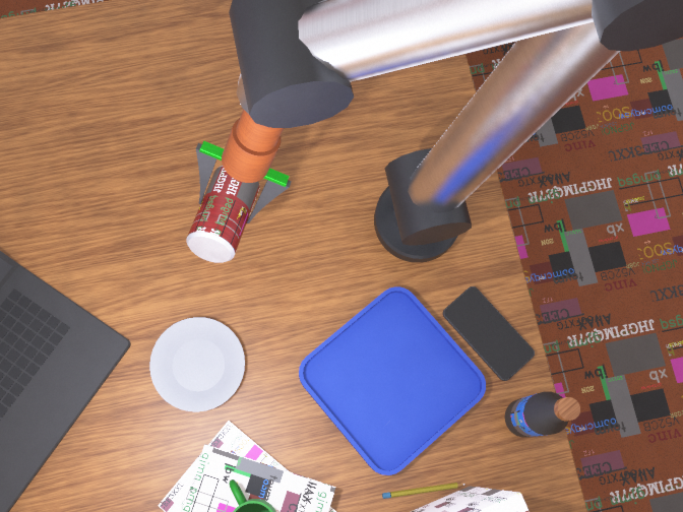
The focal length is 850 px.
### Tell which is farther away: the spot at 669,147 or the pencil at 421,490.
the spot at 669,147

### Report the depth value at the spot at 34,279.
4.4 ft

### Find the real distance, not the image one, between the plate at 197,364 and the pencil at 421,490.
1.3 ft

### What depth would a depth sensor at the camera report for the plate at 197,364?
4.4 ft

